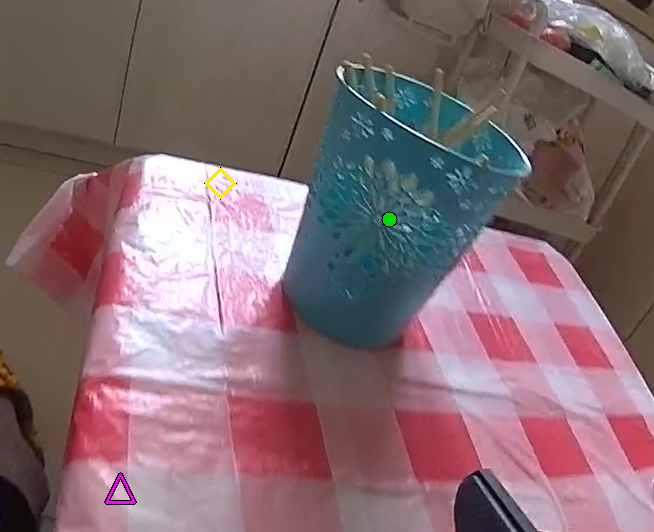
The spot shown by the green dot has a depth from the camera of 33.2 cm.
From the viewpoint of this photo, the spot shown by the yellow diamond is 49.9 cm away.
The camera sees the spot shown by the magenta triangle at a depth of 24.0 cm.
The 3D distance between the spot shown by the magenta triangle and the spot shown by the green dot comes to 20.7 cm.
